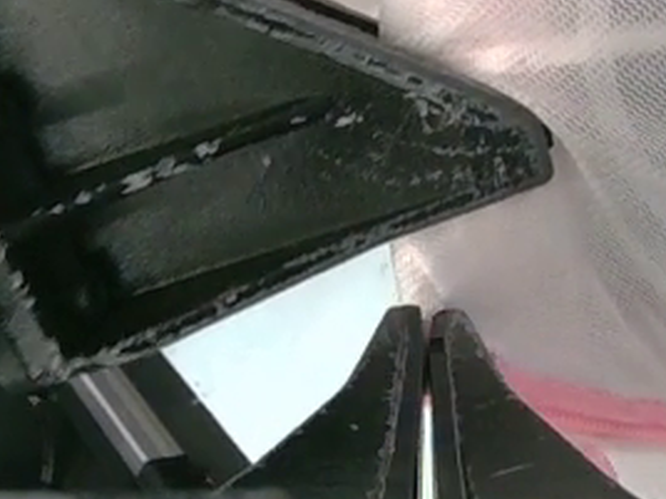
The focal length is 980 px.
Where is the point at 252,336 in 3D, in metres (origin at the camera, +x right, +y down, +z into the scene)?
(-0.030, 0.033, 0.380)

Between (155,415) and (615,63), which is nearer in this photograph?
(615,63)

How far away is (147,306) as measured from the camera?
156 millimetres

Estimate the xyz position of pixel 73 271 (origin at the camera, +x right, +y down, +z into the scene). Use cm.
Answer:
(-3.9, 0.3, 15.4)

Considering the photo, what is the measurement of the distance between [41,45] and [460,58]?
0.063 meters

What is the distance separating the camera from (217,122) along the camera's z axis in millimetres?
148

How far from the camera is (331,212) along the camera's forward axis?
151 millimetres

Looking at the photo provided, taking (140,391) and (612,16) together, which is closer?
(612,16)

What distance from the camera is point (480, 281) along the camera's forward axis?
162mm

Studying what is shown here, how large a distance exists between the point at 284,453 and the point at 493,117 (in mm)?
75

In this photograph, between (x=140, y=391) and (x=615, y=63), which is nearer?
(x=615, y=63)

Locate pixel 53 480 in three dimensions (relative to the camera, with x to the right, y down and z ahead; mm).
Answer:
(-117, 98, 428)

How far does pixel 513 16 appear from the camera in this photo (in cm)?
15.1

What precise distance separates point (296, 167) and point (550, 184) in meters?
0.042

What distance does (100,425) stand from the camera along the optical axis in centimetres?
42.3

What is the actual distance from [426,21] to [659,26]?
0.122ft

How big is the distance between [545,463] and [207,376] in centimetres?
31.6

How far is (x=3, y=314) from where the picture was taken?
148mm

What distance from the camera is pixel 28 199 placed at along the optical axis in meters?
0.149

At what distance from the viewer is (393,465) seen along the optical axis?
87mm

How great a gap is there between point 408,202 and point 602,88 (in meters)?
0.037
